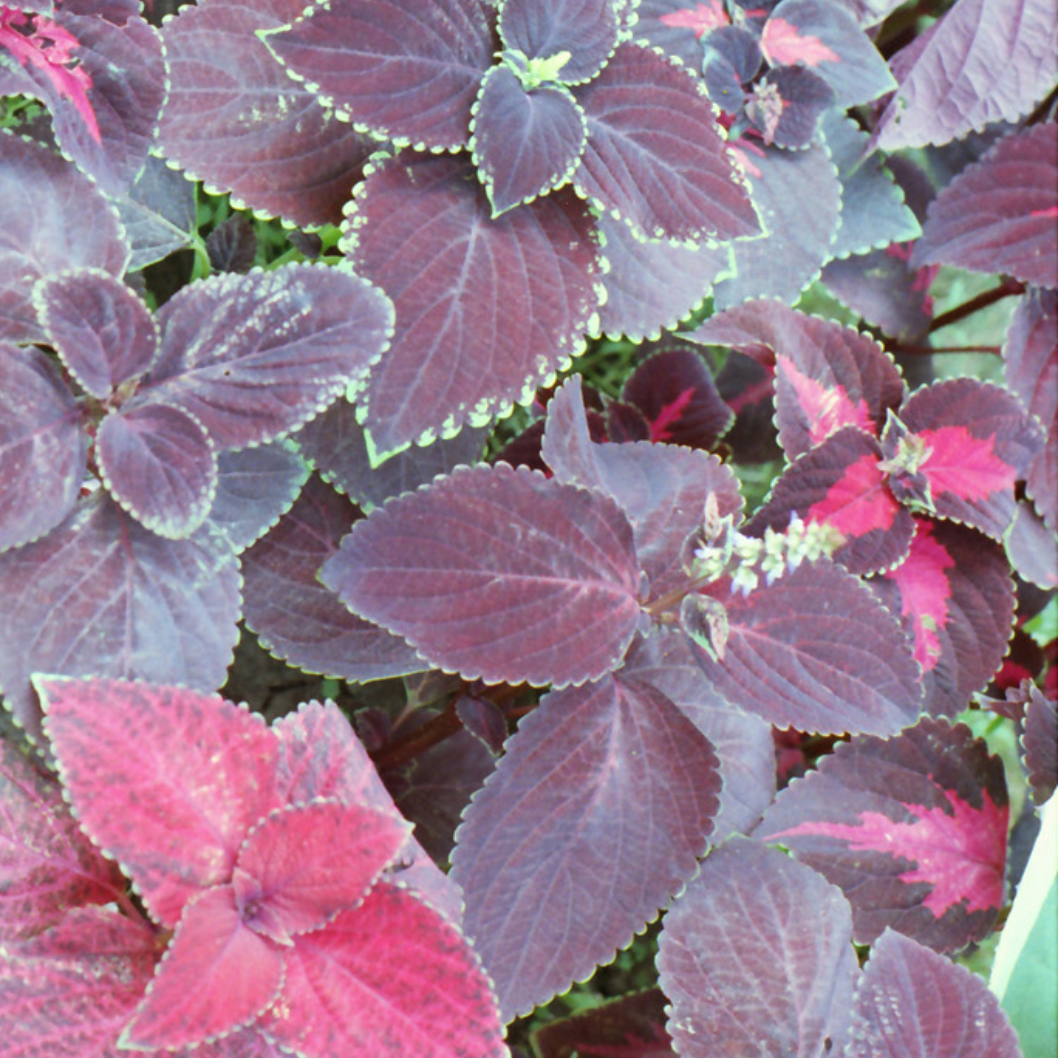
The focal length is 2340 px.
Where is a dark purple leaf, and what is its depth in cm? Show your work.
Pixel: (582, 836)
Endpoints: (500, 1001), (659, 698)
Size in the image = sqrt((659 - 500)**2 + (1001 - 698)**2) = 342 px
True size ~ 10.0 cm
Distance = focal length * true size / size in the image = 2340 * 10.0 / 342 = 68.4 cm
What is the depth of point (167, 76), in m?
0.70
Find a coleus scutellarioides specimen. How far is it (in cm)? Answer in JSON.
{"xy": [161, 948], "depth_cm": 65.3}
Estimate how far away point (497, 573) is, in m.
0.68
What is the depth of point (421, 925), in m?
0.64
